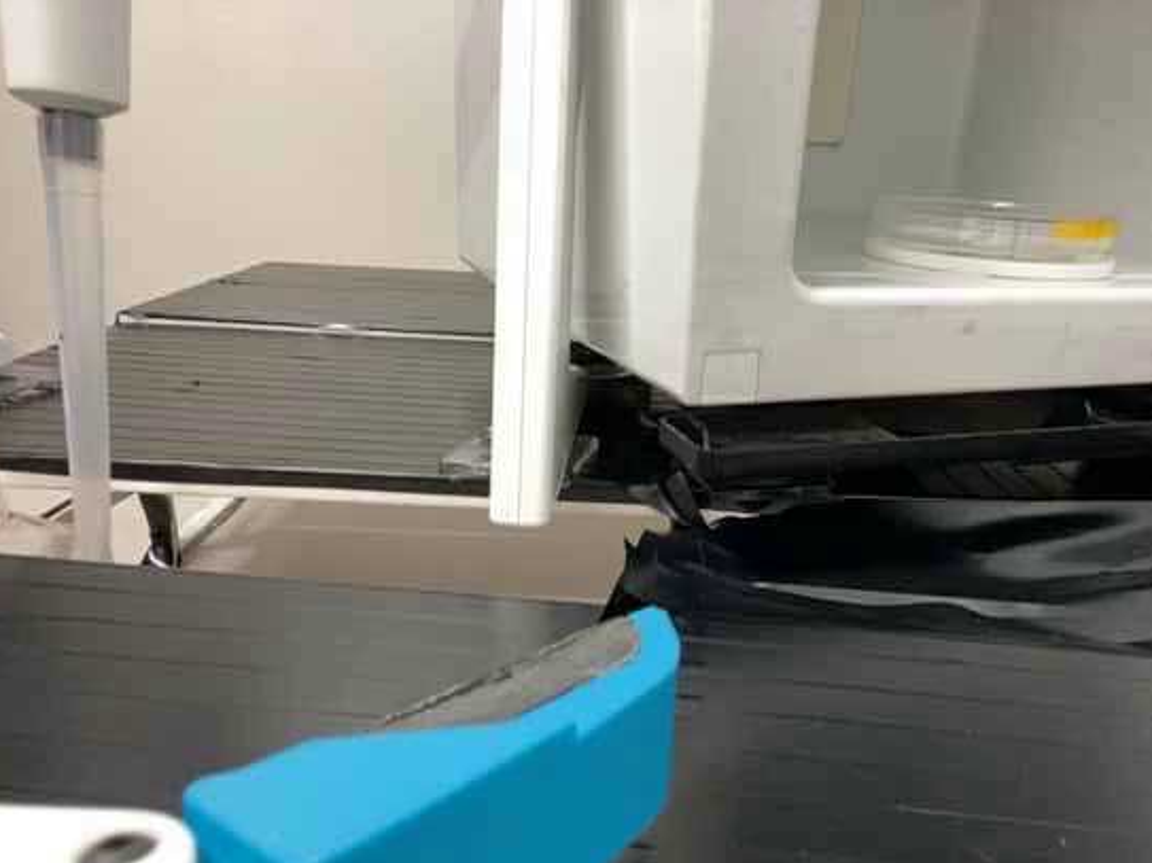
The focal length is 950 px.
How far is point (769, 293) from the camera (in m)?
0.288
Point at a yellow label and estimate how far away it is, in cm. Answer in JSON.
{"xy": [1074, 232], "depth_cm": 35.7}
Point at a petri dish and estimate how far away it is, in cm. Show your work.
Pixel: (947, 234)
Opposite edges: (870, 228), (1113, 248)
Apparent size = sqrt((1113 - 870)^2 + (248 - 228)^2) = 244 px
Actual size ≈ 9.1 cm
Distance = focal length * actual size / apparent size = 950 * 9.1 / 244 = 35.4 cm
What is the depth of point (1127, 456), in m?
0.386
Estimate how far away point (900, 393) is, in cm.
31.8
